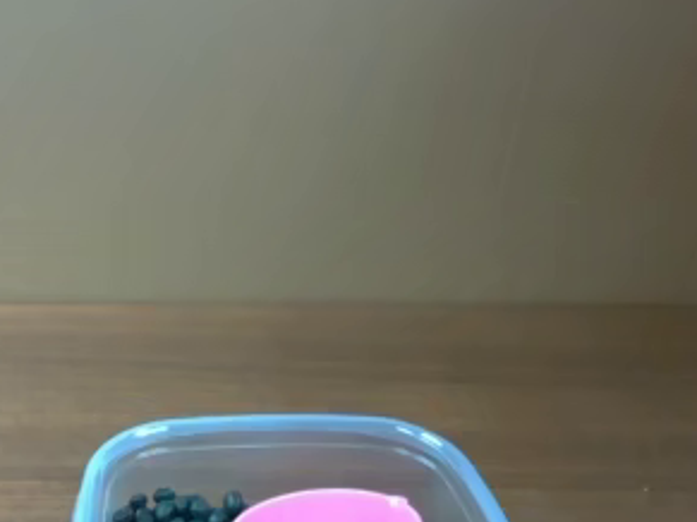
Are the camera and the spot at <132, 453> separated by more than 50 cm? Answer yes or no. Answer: No
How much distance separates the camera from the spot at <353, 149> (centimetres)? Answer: 61.6
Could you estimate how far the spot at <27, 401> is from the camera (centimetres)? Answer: 46.0
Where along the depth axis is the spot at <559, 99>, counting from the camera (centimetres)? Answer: 64.0
